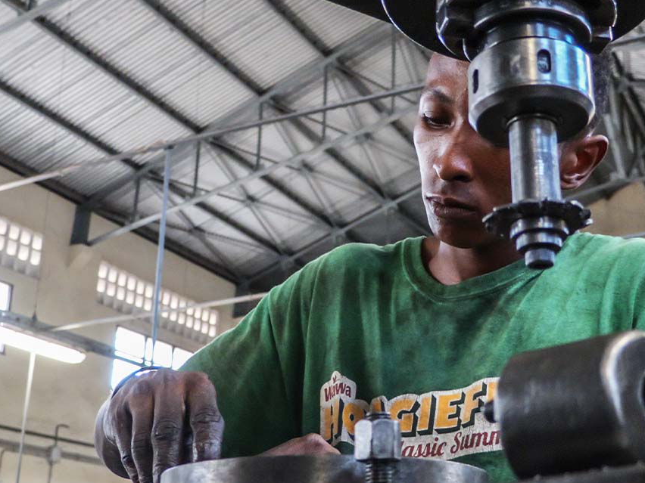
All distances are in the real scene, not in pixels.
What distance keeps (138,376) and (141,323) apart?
11772 millimetres

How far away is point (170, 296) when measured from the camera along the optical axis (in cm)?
1291

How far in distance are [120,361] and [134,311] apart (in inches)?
29.8

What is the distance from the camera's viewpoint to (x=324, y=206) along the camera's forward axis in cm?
1303

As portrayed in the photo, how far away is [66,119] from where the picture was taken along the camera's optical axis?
10233 millimetres

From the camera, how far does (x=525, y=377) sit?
42 cm

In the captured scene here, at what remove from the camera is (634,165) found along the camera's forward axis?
12.4m

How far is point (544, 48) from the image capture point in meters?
0.53

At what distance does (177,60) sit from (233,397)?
9.10 meters

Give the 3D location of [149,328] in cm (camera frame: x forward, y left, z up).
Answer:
(1257, 215, -109)

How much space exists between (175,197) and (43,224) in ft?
5.22

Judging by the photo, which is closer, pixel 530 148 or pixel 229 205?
pixel 530 148

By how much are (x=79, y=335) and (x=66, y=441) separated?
4.83ft

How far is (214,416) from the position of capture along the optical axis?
83 centimetres

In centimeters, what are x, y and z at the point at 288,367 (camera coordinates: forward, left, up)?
(118, 4, -15)

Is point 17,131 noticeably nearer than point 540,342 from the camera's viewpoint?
No

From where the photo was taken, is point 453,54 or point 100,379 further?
point 100,379

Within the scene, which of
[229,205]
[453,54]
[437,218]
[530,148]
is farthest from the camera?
[229,205]

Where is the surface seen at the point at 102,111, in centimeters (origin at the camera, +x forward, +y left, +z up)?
(1024, 222, 132)

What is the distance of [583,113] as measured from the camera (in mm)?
540

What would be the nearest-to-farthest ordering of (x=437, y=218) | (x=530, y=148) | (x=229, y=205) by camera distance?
(x=530, y=148) → (x=437, y=218) → (x=229, y=205)

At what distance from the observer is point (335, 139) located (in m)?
10.7

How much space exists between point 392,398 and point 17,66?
9006mm
